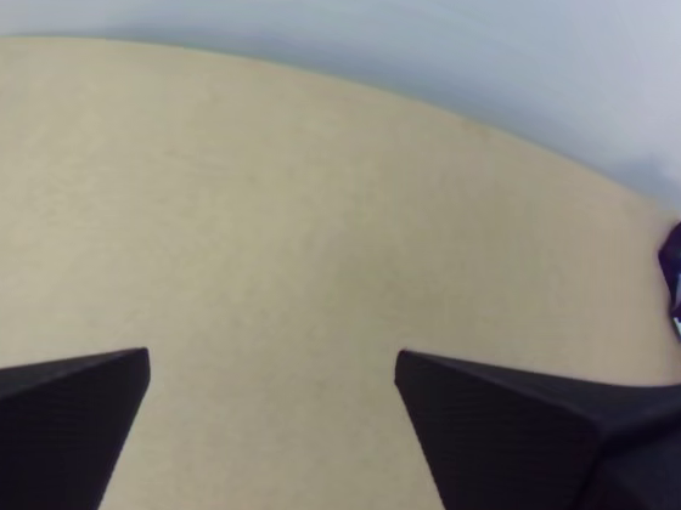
the spot at pixel 255,207 camera distance	34 cm
the spot at pixel 193,462 distance to camera	26 cm
Euclidean the spot at pixel 255,207–the spot at pixel 193,462	21 cm
